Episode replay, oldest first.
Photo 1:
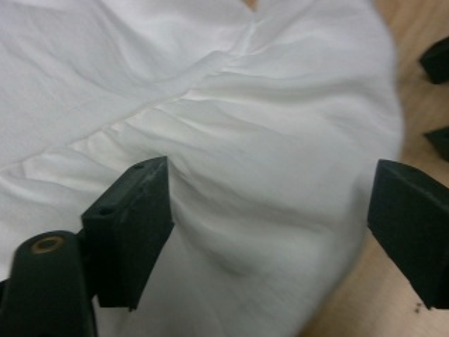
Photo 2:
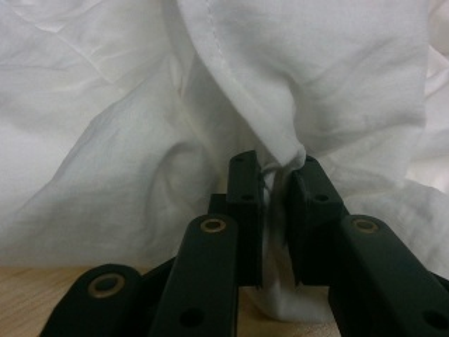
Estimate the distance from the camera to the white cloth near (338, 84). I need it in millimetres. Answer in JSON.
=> {"value_mm": 107}
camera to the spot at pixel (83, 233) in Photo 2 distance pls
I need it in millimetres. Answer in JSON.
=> {"value_mm": 102}
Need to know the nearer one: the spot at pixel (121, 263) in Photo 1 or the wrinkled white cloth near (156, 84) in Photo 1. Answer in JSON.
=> {"value": "spot at pixel (121, 263) in Photo 1"}
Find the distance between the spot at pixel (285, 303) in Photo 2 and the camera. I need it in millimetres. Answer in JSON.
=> {"value_mm": 93}
